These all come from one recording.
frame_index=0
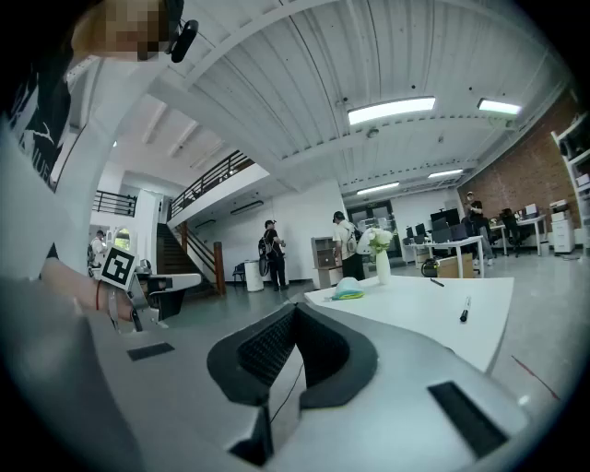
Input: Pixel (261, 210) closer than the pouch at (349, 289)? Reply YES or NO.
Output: NO
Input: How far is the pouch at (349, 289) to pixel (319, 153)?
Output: about 8.0 ft
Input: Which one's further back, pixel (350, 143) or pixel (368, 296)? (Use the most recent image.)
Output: pixel (350, 143)
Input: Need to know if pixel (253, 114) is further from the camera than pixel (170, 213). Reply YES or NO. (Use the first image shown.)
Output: NO
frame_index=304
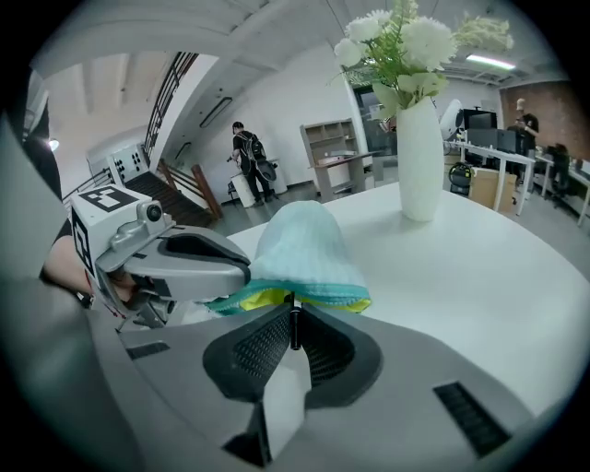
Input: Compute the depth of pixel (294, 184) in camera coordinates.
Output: about 10.1 ft
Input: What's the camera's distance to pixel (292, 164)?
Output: about 9.2 ft
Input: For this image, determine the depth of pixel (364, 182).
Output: about 6.5 ft
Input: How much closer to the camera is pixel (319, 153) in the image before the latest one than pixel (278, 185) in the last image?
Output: 2.2 ft
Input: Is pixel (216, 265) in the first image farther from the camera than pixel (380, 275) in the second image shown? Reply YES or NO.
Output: YES
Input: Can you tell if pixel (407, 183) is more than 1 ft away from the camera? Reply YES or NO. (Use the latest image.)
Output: NO
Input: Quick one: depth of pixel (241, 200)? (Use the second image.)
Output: about 9.7 ft
